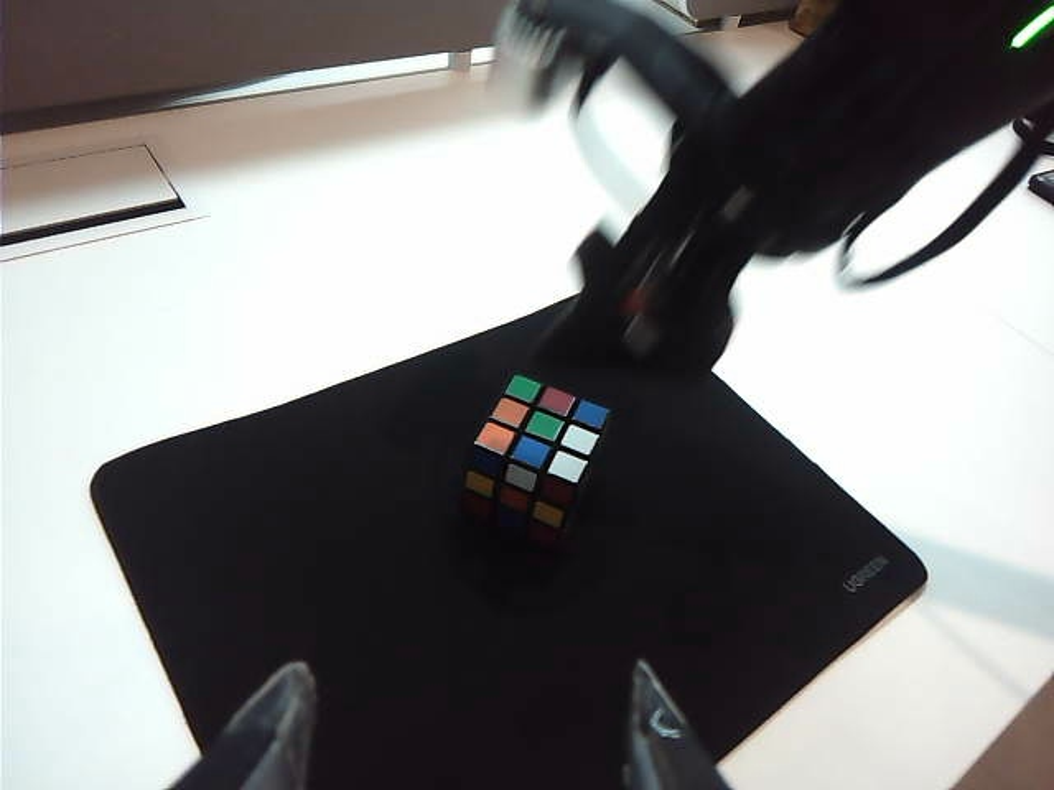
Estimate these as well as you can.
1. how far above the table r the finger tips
about 249 mm
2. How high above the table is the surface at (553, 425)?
about 61 mm
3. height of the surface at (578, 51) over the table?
about 235 mm
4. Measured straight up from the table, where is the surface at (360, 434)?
about 0 mm
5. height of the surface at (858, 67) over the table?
about 263 mm
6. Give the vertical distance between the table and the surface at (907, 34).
about 276 mm
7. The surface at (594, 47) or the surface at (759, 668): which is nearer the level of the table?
the surface at (759, 668)
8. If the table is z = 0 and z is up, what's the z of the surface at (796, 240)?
about 205 mm
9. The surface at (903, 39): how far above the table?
about 275 mm
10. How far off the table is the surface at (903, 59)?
about 270 mm
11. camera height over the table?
about 344 mm
